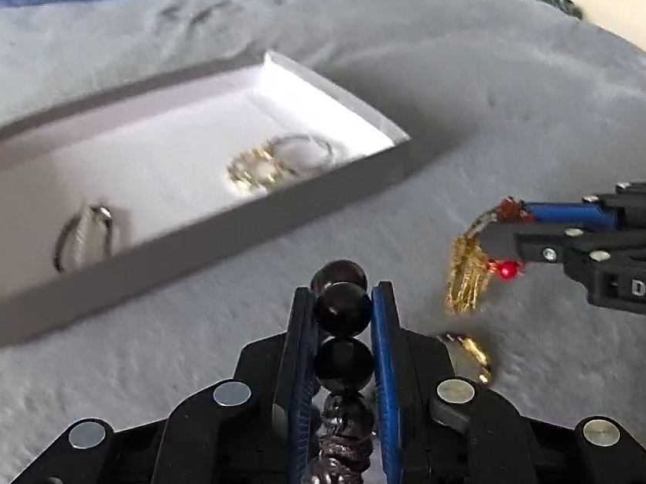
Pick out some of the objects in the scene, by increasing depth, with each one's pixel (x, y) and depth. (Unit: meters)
1. silver bracelet: [86, 239]; 0.261 m
2. gold bracelet: [258, 168]; 0.335 m
3. silver bracelet: [287, 149]; 0.361 m

